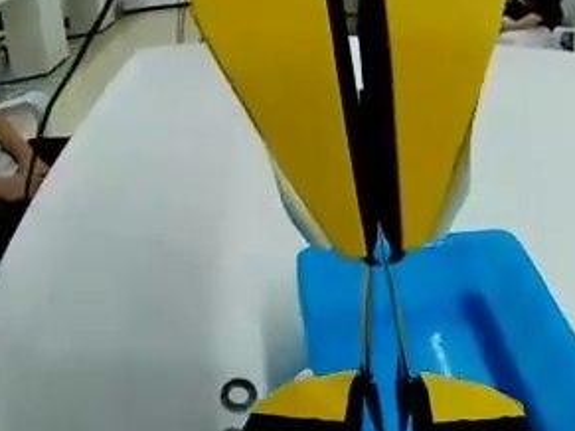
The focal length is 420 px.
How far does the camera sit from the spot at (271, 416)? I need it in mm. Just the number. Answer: 84
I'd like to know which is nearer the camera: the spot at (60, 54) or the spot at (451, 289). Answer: spot at (451, 289)
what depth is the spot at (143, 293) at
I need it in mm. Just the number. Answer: 259
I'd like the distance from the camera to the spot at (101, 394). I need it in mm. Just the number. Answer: 203
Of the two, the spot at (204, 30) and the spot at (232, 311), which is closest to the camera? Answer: spot at (204, 30)
